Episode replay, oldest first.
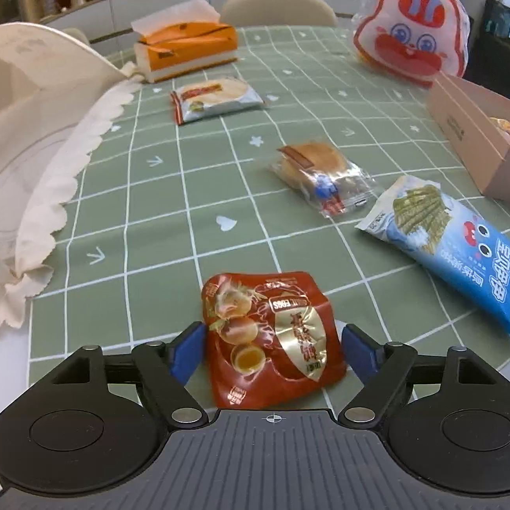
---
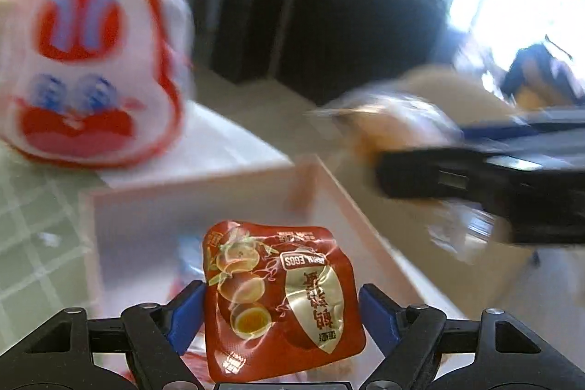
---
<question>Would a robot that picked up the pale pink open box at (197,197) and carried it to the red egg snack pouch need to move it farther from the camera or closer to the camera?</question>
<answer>closer</answer>
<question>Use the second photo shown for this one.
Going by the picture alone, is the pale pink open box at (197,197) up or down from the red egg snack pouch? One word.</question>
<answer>up</answer>
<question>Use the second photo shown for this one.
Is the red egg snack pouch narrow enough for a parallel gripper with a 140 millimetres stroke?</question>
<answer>yep</answer>
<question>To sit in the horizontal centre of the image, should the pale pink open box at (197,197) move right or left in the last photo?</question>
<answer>right</answer>
